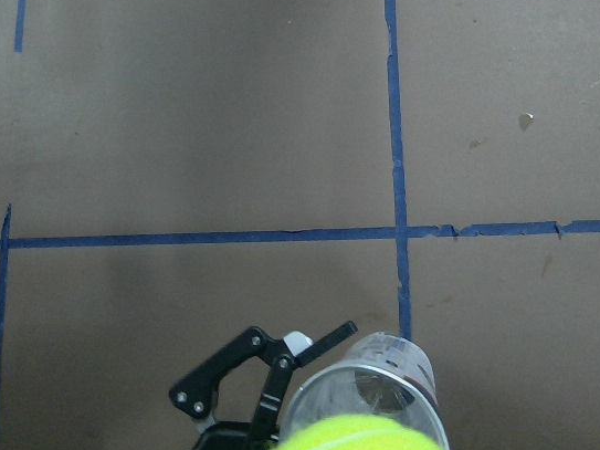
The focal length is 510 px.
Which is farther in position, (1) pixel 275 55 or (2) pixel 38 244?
(2) pixel 38 244

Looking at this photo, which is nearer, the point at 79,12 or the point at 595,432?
the point at 595,432

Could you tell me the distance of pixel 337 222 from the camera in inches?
17.86

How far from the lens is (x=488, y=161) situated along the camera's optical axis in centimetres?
42.9

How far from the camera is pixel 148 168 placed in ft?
1.65

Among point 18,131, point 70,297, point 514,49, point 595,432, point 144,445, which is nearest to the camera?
point 595,432

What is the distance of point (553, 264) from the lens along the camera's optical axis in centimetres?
41.0

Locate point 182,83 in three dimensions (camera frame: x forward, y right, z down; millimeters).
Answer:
(502, -115, -139)

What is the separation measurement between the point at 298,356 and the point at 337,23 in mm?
325

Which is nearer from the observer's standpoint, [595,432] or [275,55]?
[595,432]

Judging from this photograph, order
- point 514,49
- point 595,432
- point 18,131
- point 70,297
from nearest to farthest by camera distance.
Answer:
point 595,432
point 514,49
point 70,297
point 18,131

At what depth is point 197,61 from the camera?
1.644 ft

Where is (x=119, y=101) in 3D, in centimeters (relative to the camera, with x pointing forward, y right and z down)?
(51.6, -18.1, -12.5)

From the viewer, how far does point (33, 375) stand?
1.660ft

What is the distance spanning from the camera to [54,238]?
20.35 inches

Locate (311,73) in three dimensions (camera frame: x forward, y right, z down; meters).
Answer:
(0.473, 0.010, -0.141)

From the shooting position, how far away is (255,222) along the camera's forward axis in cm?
47.1

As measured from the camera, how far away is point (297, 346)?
0.927 ft

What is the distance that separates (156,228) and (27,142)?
176mm

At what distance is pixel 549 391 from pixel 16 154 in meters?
0.55

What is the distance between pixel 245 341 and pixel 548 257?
26.8 centimetres

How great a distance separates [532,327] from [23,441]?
0.48 m

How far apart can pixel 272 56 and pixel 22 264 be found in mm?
324
